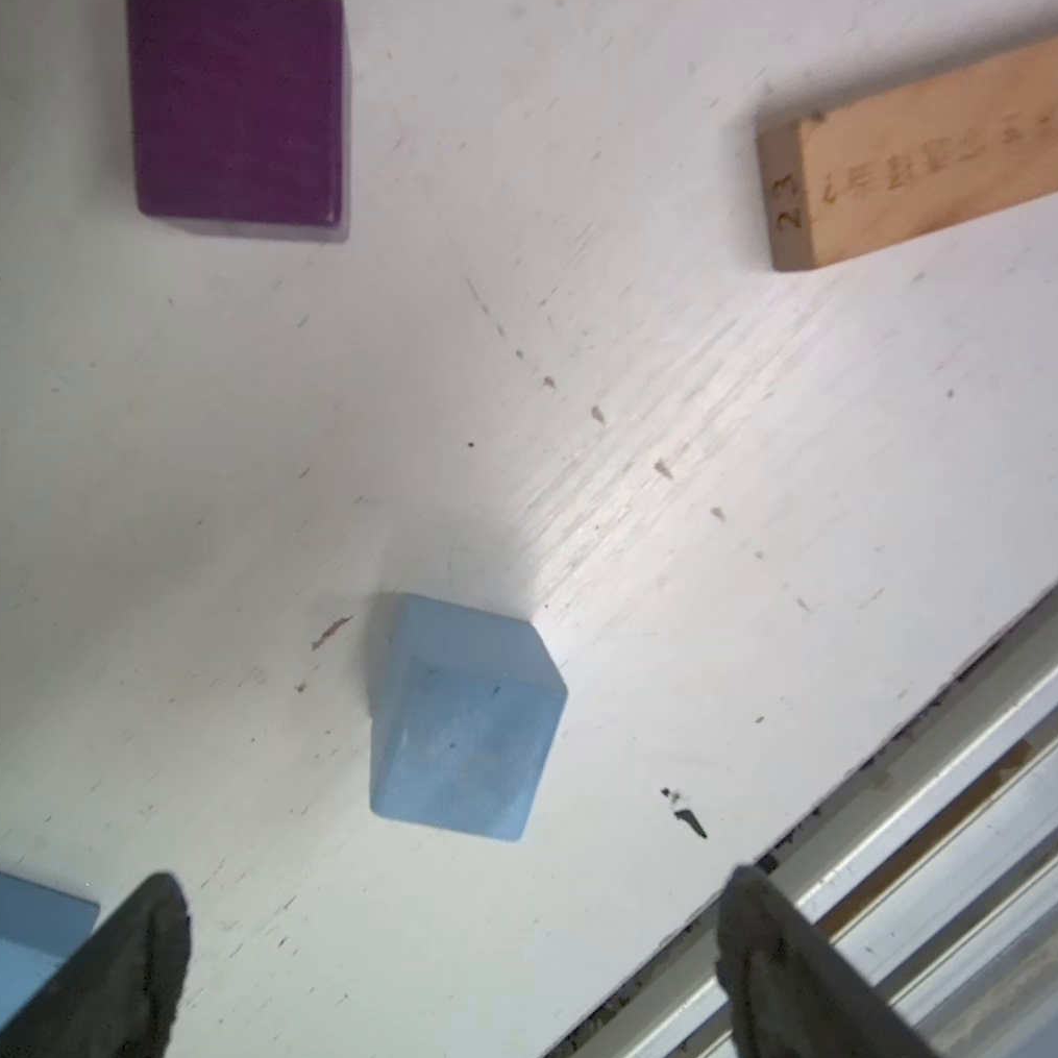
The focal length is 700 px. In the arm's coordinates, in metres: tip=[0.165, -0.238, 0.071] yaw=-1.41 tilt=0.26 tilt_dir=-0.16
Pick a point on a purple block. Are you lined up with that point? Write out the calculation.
Purple block: pixel (235, 48)
Going straight down, the gripper lands at: (442, 764)
Offset right in the picture ≈ -0.028 m
Offset up in the picture ≈ 0.108 m
Picture right, in the arm's axes = (cos(yaw), sin(yaw)) = (cos(-1.41), sin(-1.41)) = (0.160, -0.987)
Picture up, in the arm's axes = (-sin(yaw), cos(yaw)) = (0.987, 0.160)
Move = offset right × picture right + offset up × picture up = -0.028 × (0.160, -0.987) + 0.108 × (0.987, 0.160) = (0.102, 0.045) m
Goal = tip + move = (0.165, -0.238) + (0.102, 0.045) = (0.267, -0.193) m
Length of the move = √(0.102² + 0.045²) = 0.111 m
Lined up (within 0.02 m)? 0.111 ≥ 0.02, so no
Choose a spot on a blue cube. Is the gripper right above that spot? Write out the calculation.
Blue cube: pixel (471, 699)
Going straight down, the gripper lands at: (442, 764)
Offset right in the picture ≈ 0.005 m
Offset up in the picture ≈ 0.012 m
Picture right, in the arm's axes = (cos(yaw), sin(yaw)) = (cos(-1.41), sin(-1.41)) = (0.160, -0.987)
Picture up, in the arm's axes = (-sin(yaw), cos(yaw)) = (0.987, 0.160)
Move = offset right × picture right + offset up × picture up = 0.005 × (0.160, -0.987) + 0.012 × (0.987, 0.160) = (0.013, -0.003) m
Goal = tip + move = (0.165, -0.238) + (0.013, -0.003) = (0.178, -0.241) m
Length of the move = √(0.013² + (-0.003)²) = 0.013 m
Lined up (within 0.02 m)? 0.013 < 0.02, so yes
